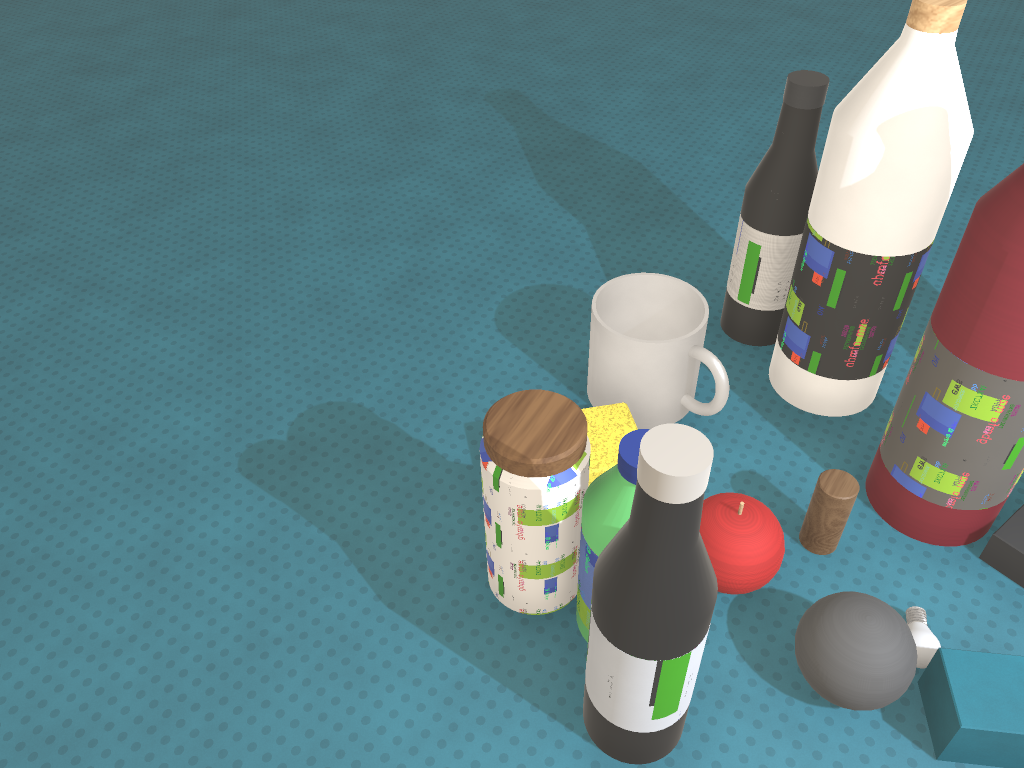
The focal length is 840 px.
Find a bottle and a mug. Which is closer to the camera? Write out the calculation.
Bottle: pixel (874, 217), depth ≈ 56.3 cm
Mug: pixel (651, 365), depth ≈ 63.2 cm
Comparison: 56.3 < 63.2
Closer to the camera: bottle
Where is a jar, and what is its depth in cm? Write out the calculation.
Pixel: (534, 498)
Opposite edges: (483, 502), (582, 502)
Apparent size = 582 − 483 = 99 px
True size ≈ 5.8 cm
Distance = focal length × true size / apparent size = 840 × 5.8 / 99 = 49.2 cm
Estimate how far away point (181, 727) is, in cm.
50.2
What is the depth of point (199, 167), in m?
1.017
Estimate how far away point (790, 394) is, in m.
0.691
